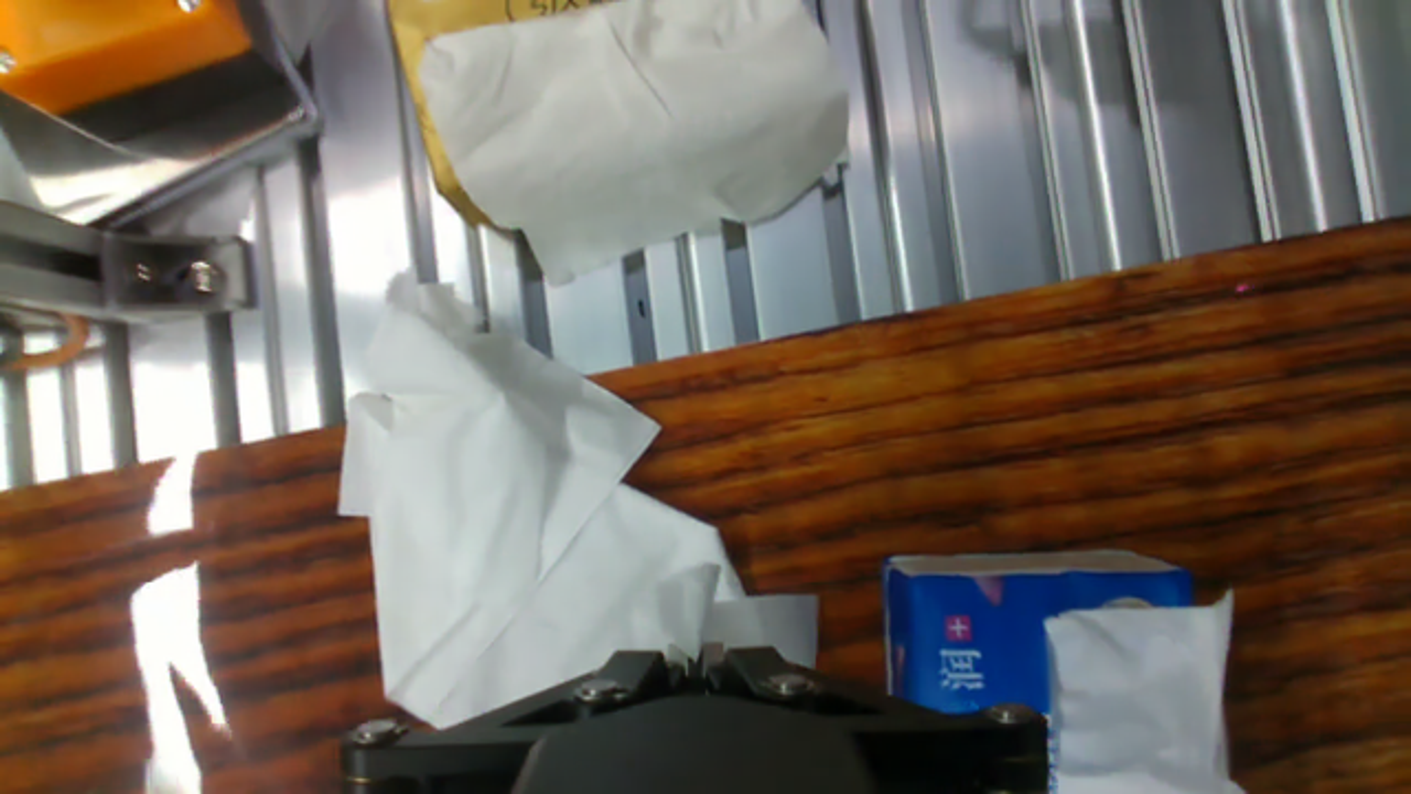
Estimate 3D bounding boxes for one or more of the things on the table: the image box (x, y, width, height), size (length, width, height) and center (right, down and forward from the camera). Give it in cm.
- blue tissue box: [884, 551, 309, 164]; [9.4, 4.6, 4.9]; [10.9, 7.7, 34.3] cm

